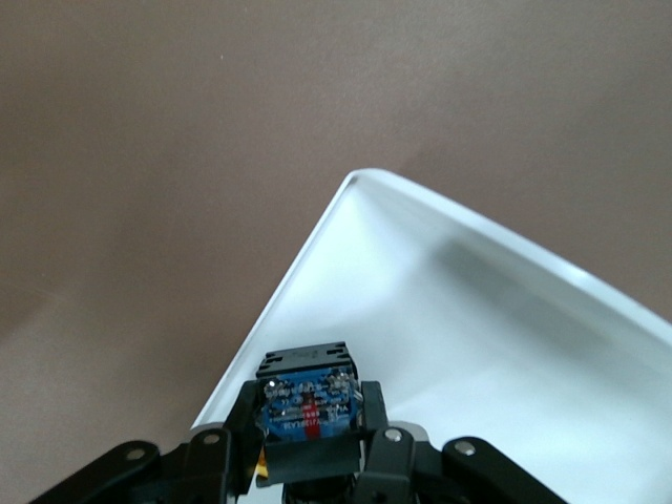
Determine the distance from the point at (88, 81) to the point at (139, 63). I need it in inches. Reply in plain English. In the real scene, the point at (88, 81) and the point at (139, 63) are separated by 1.2 in, point to point.
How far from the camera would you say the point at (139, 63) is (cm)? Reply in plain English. From the viewpoint of this photo, the point at (139, 63) is 22.0 cm away.
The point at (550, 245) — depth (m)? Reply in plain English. The point at (550, 245) has a depth from the camera of 0.246 m.
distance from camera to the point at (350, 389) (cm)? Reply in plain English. Along the camera's viewing axis, the point at (350, 389) is 13.7 cm out.
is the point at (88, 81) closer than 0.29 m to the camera Yes
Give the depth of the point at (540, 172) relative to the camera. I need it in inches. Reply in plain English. Measured from the camera, the point at (540, 172) is 9.5 in away.
